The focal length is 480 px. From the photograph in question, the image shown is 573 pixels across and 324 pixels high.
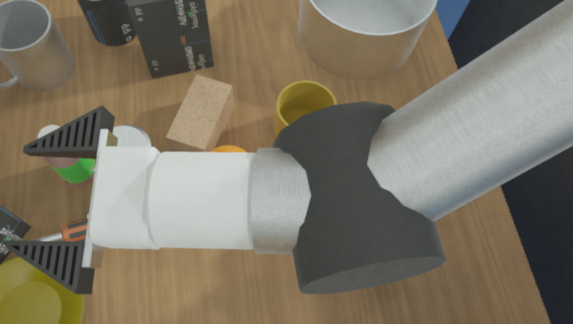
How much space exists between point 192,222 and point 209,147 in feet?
1.115

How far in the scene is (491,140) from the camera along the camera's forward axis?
0.925 feet

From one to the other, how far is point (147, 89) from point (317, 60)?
0.874ft

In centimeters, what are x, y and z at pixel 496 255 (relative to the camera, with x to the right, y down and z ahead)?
(28.7, 12.8, 66.2)

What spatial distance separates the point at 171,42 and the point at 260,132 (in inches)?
7.06

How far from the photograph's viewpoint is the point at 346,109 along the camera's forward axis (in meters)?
0.327

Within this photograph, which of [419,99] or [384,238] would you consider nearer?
[384,238]

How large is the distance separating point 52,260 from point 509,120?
31.5cm

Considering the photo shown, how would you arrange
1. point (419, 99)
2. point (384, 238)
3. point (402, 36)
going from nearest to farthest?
1. point (384, 238)
2. point (419, 99)
3. point (402, 36)

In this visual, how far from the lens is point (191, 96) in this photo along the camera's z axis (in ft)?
2.186

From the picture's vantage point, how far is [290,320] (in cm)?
61.2

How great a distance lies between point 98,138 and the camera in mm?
365

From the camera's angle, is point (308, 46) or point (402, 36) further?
point (308, 46)

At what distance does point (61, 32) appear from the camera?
0.773 meters

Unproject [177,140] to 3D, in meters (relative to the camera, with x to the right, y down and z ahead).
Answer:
(-0.144, -0.029, 0.638)

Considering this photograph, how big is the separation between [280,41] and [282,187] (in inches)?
20.35

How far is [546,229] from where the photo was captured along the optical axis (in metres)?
1.104

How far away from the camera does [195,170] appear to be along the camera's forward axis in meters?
0.332

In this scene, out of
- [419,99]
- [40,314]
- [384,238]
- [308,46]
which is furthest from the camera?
[308,46]

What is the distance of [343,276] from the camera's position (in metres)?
0.307

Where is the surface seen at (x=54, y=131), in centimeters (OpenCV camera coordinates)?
(-17.8, -2.3, 37.2)

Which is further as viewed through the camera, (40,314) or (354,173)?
(40,314)

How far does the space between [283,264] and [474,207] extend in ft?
0.936
